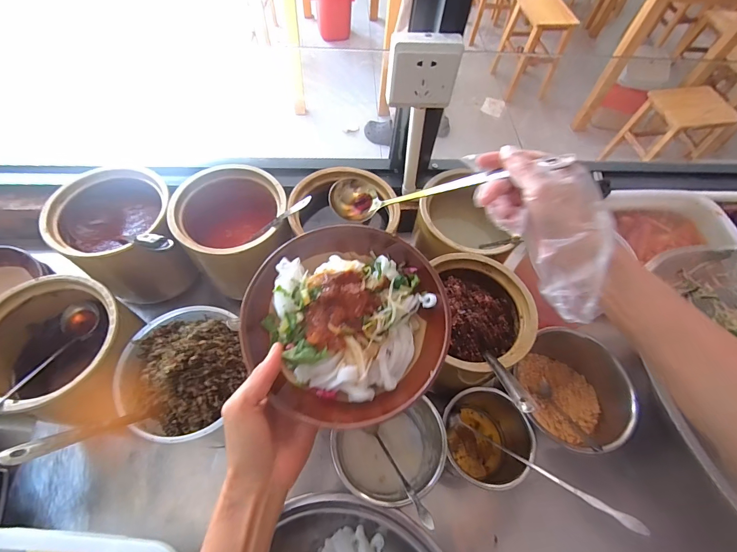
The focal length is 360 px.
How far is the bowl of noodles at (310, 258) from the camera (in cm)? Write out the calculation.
Endpoints: (239, 325), (450, 325)
Actual span: about 19.4 cm
Span in pixels = 450 - 239 = 211 px
Distance = focal length * actual span / span in pixels = 360 * 19.4 / 211 = 33.1 cm
